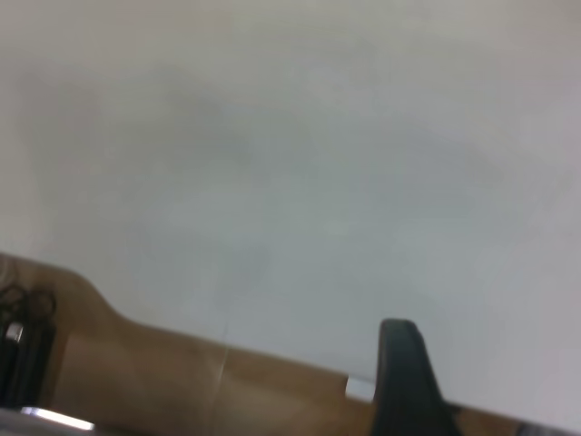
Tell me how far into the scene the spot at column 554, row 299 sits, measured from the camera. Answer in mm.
It's about 404 mm away.
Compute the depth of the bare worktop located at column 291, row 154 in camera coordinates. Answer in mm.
I'd estimate 436 mm.
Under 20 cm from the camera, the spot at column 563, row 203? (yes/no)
No
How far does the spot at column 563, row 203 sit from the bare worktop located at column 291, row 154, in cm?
Approximately 21.0 cm.
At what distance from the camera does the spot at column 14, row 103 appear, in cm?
Looks like 45.0 cm.
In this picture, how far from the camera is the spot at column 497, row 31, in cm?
I'd estimate 46.2 cm.
